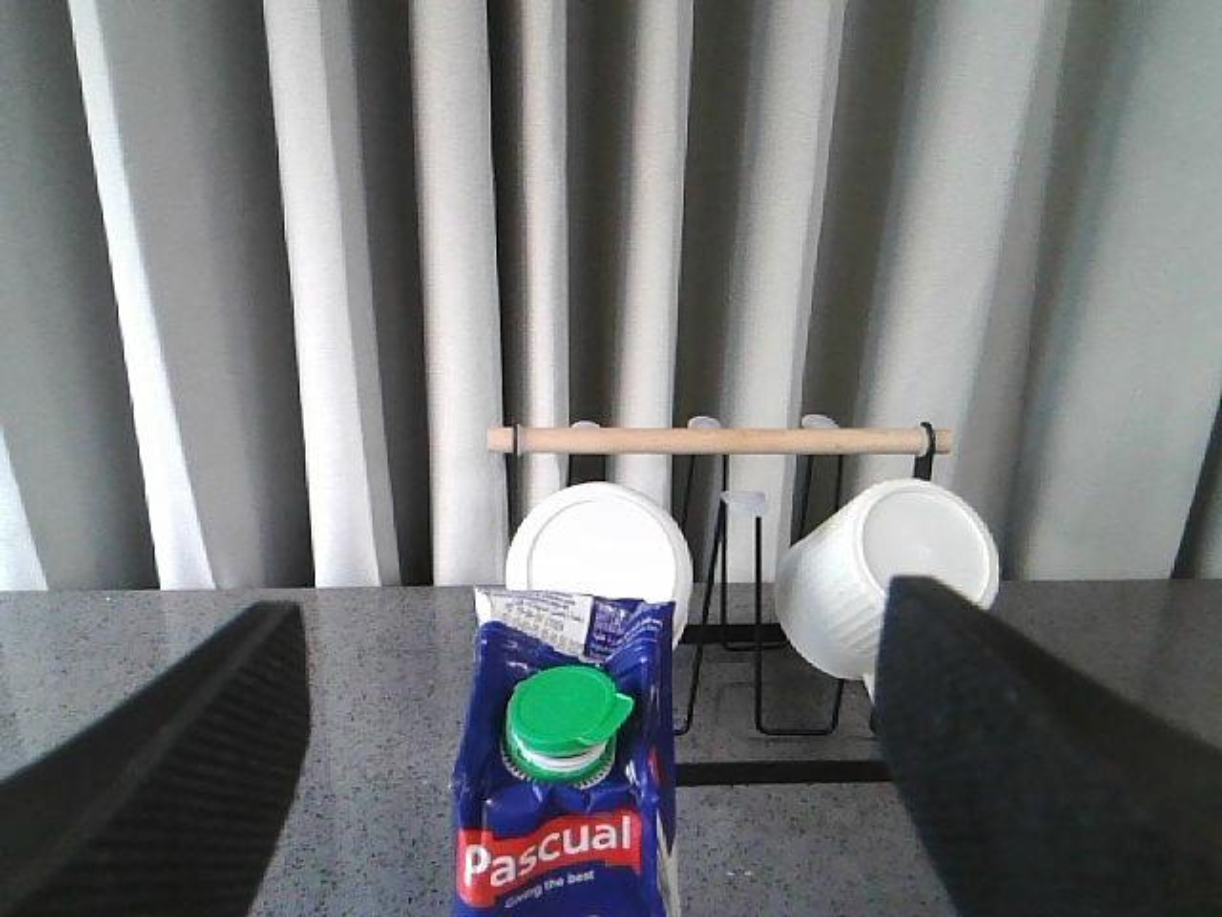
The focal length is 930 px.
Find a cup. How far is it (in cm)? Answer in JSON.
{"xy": [905, 526], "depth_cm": 44.9}
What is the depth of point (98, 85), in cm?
53.1
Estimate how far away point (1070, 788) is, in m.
0.07
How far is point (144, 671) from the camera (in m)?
0.58
